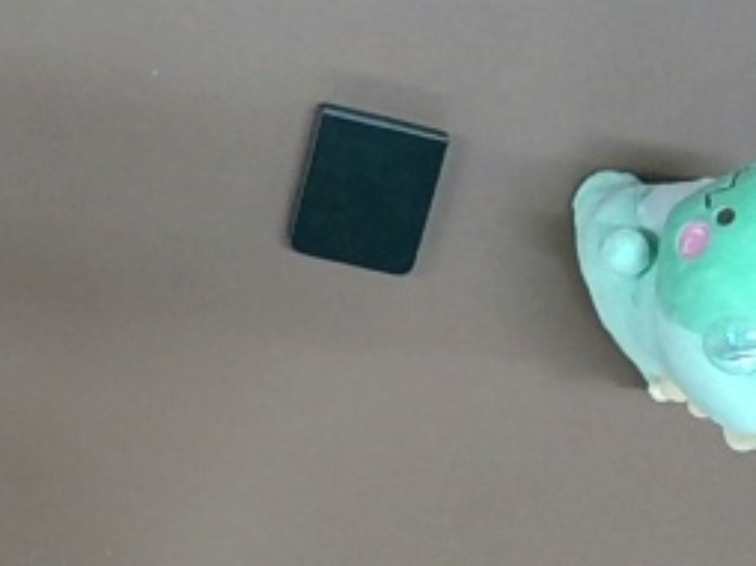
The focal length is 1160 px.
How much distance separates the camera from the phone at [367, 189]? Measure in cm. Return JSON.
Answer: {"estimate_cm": 63.6}
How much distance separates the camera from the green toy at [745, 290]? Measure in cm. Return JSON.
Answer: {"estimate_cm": 47.8}
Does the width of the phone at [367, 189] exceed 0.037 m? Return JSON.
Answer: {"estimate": true}
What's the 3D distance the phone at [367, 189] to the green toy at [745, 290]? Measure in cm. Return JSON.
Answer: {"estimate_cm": 21.6}
